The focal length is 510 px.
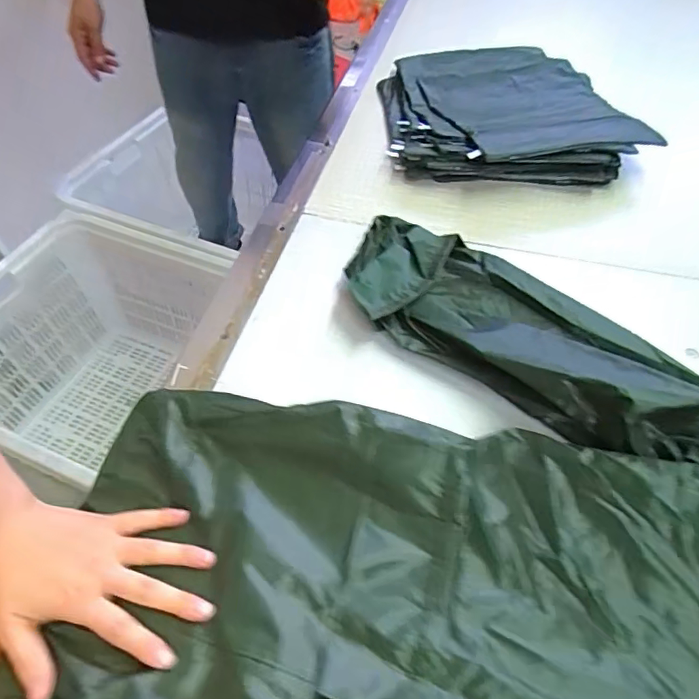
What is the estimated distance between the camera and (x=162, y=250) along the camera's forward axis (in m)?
1.244

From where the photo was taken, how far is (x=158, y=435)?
43.4 centimetres

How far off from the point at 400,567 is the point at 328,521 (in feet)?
0.241

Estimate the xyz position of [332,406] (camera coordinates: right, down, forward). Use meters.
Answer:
(-0.014, 0.049, 0.435)

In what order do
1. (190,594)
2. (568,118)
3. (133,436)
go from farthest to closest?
(568,118), (133,436), (190,594)

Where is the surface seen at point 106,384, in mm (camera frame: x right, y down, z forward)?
(-683, 98, 1433)

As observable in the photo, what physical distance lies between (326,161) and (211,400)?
0.434m

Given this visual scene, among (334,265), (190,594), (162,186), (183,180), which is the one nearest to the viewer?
(190,594)

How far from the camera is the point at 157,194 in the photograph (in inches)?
64.85

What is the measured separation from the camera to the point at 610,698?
33.0 centimetres

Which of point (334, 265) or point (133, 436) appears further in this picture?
point (334, 265)

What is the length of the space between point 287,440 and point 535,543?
0.209 metres

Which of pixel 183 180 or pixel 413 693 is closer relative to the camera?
pixel 413 693

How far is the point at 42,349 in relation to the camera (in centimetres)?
132.9

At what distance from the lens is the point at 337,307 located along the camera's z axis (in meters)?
0.555

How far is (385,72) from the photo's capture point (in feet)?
2.899

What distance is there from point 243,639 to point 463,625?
5.91 inches

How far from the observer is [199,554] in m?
0.384

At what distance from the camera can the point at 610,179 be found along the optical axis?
69.7 centimetres

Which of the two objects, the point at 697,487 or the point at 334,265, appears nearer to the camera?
the point at 697,487

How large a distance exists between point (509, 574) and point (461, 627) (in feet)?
0.171

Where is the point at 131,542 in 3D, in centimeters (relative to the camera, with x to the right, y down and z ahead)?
(-16.4, 14.5, 38.4)

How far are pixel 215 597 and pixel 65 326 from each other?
123.4cm
